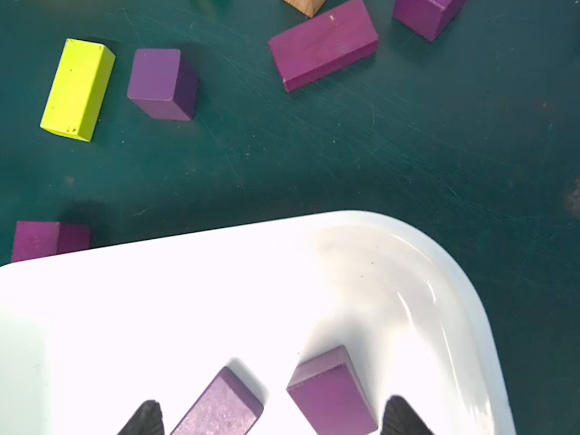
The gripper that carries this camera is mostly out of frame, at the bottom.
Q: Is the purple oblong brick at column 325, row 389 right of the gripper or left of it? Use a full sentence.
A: The purple oblong brick at column 325, row 389 lies to the gripper's right.
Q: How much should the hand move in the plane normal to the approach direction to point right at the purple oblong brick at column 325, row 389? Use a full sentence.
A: To line the gripper up with the purple oblong brick at column 325, row 389 in its own frame, it should move 27 millimetres right and 56 millimetres down.
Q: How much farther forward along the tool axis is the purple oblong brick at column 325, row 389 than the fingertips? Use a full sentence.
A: In the pointing direction, the distance still to close between the jaws and the purple oblong brick at column 325, row 389 is 58 millimetres.
